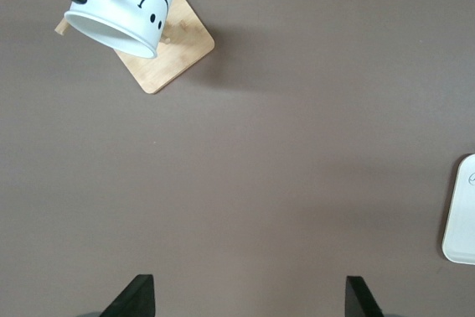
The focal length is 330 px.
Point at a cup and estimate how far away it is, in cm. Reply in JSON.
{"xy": [126, 22], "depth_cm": 32.3}
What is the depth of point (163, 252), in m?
0.66
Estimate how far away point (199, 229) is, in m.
0.65
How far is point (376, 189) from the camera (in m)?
0.63
